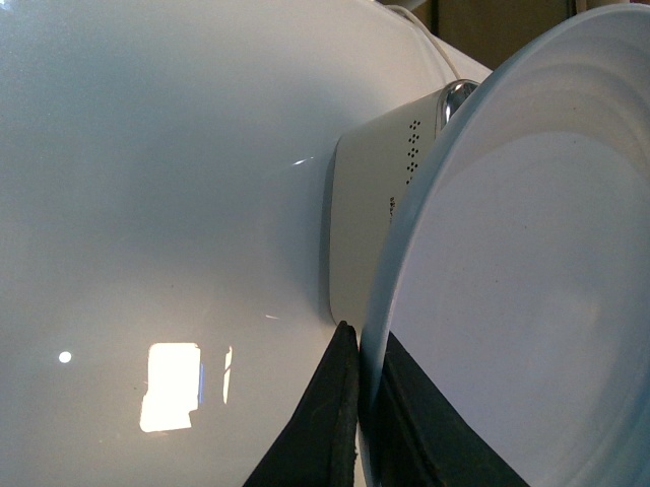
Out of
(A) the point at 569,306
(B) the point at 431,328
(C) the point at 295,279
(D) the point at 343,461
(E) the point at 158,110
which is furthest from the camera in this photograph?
(C) the point at 295,279

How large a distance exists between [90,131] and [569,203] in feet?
1.208

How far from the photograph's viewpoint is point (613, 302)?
172 mm

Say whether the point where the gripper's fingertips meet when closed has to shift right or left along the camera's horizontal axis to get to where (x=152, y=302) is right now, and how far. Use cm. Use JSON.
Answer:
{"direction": "left", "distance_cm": 16.4}

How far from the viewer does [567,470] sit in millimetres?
166

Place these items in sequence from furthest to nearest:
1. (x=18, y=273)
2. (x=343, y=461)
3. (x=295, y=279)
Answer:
1. (x=295, y=279)
2. (x=18, y=273)
3. (x=343, y=461)

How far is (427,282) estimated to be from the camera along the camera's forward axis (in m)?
0.117

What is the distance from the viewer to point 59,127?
1.111 feet

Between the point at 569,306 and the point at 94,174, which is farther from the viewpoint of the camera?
the point at 94,174

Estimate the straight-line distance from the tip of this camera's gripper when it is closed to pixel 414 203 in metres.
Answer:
0.036

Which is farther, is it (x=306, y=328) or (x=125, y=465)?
(x=306, y=328)

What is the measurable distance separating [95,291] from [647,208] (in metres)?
0.376

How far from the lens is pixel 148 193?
374mm

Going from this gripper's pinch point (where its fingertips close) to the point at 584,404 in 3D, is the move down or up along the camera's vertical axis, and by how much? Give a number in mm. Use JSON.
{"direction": "down", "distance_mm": 45}

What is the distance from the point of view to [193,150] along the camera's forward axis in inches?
15.79

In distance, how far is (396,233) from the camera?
0.286 feet

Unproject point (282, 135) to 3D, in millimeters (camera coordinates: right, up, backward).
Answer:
(-47, 129, -458)

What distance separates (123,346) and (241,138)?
234 mm

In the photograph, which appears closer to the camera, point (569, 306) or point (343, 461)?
point (343, 461)

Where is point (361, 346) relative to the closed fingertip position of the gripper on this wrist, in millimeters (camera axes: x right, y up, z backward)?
(-1, 0, 15)

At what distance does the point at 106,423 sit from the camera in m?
0.334

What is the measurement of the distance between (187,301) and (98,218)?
0.107 metres

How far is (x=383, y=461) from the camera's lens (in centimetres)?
7.8

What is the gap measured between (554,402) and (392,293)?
121mm

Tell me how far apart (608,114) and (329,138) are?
371 millimetres

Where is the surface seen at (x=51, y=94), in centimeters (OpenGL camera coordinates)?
(-23.0, 13.0, -33.8)

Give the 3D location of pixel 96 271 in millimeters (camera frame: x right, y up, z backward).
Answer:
(-194, -19, -344)
